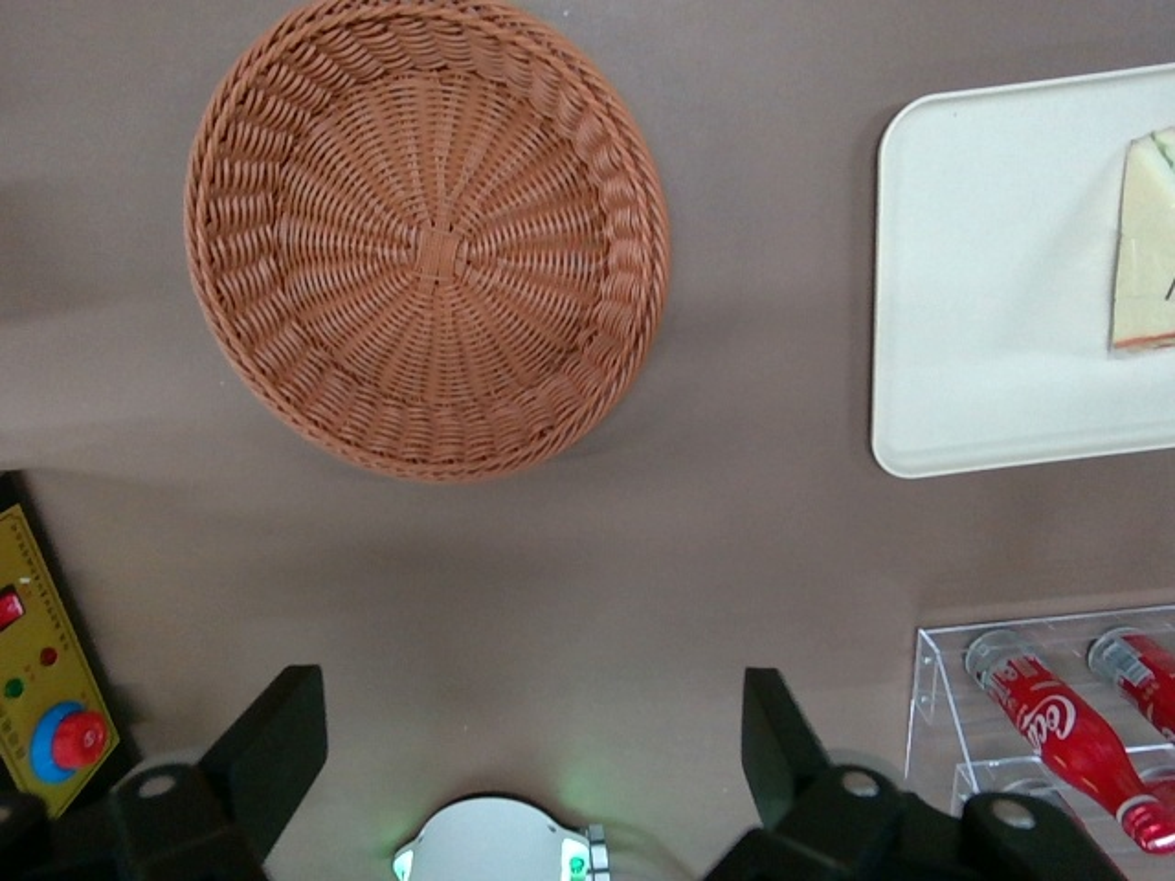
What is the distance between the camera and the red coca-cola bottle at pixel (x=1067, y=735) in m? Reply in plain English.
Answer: Its depth is about 0.496 m.
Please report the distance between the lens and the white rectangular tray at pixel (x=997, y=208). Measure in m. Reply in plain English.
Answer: It's roughly 0.478 m from the lens.
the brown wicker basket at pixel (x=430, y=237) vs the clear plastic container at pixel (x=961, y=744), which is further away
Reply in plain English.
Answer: The clear plastic container sits farther back.
